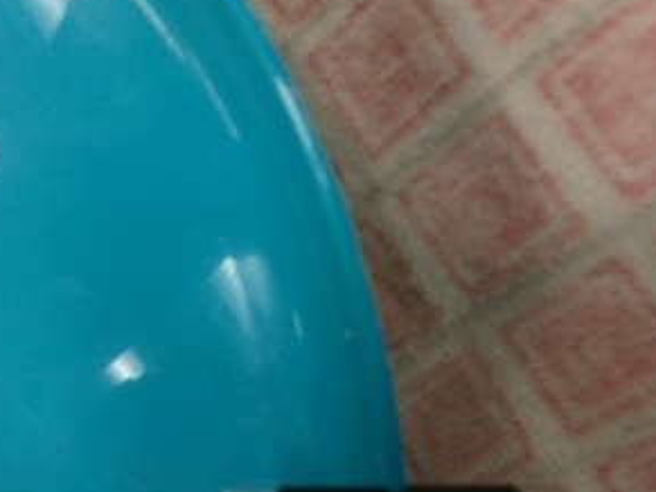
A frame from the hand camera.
Prompt: the depth at point column 465, row 267?
Response: 0.090m

Prompt: what depth is point column 474, row 28 at
Response: 0.084m

Prompt: What distance separates point column 350, row 89 from the camera?
Response: 0.093m

Prompt: what depth is the pink checked cloth seen at column 553, row 188 at
Response: 0.083m

Prompt: Distance, point column 208, row 125 to point column 465, row 267?
Response: 0.040m

Prompt: Calculate the distance from point column 621, row 364 to the pink checked cloth seen at column 553, row 188.
Response: 0.023m

Prompt: Tell me how far it is between point column 350, row 89 and point column 237, row 292.
Response: 0.032m

Prompt: How far away does point column 625, row 134 sit from the point where this was shot?
Response: 0.078m

